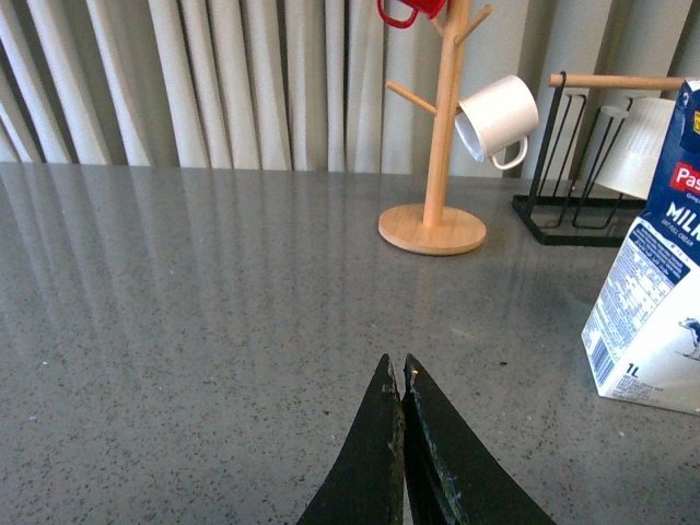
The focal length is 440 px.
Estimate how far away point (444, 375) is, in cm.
31.8
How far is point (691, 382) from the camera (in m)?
0.267
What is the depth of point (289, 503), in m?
0.228
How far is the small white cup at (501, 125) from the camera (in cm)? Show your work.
Real size: about 8.4 cm
Endpoints: (464, 145), (536, 107)
Size in pixels = sqrt((536 - 464)^2 + (145 - 107)^2) = 81 px
Distance = focal length * real size / size in pixels = 440 * 8.4 / 81 = 45.6 cm
